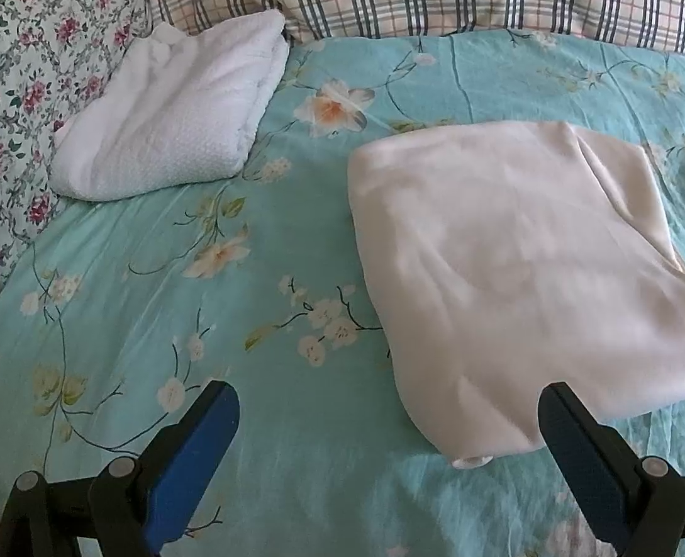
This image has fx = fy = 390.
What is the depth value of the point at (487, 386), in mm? It's about 178mm away.
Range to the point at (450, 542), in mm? It's 177mm away.
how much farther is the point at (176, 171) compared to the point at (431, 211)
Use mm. It's 162mm deeper.
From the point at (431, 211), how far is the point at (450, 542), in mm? Somewhere around 218mm.
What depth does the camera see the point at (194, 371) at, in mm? I'd estimate 290mm.
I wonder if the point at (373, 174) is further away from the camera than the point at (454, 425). yes
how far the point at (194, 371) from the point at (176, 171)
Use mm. Roughly 261mm.
